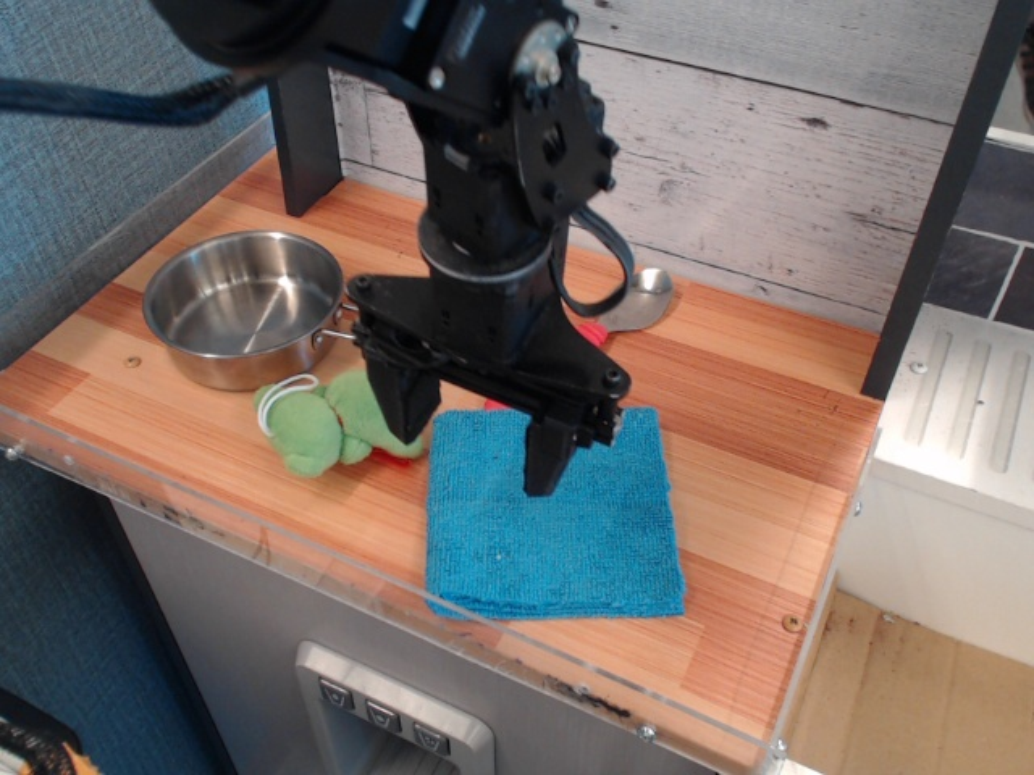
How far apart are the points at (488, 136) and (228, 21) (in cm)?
10.6
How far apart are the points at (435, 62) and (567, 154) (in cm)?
6.4
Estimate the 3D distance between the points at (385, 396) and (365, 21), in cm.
18.0
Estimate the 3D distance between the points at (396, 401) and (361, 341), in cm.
2.5
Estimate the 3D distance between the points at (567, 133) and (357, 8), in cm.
8.1
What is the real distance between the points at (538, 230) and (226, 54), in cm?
12.7
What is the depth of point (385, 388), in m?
0.348
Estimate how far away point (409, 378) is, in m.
0.350
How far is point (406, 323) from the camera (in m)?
0.325
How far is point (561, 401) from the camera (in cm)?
32.4
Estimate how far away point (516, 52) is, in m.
0.220
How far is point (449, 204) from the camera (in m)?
0.274
